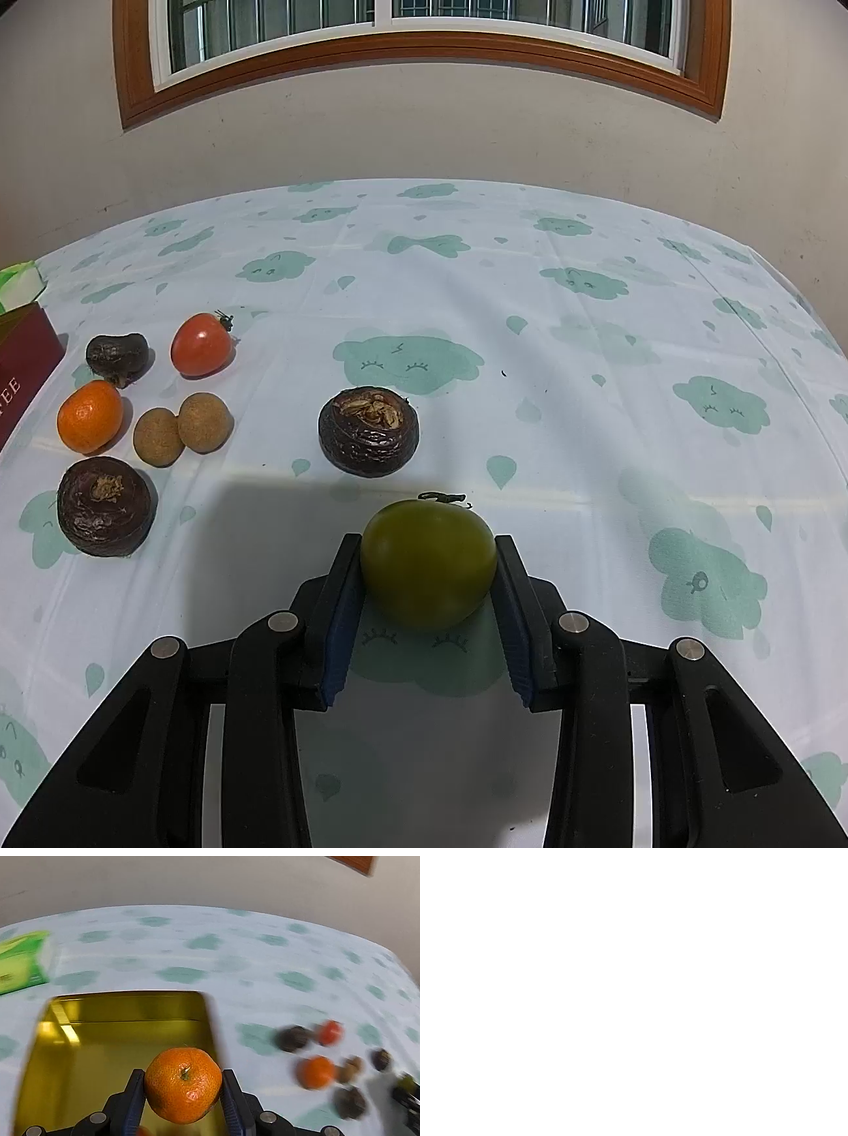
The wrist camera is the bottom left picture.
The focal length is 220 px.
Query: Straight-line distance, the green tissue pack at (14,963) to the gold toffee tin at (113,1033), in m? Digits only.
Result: 0.196
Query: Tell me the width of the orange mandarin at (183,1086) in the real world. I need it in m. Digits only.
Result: 0.038
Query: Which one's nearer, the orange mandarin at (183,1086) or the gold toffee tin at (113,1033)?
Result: orange mandarin
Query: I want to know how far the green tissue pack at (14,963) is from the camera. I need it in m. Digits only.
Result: 0.250
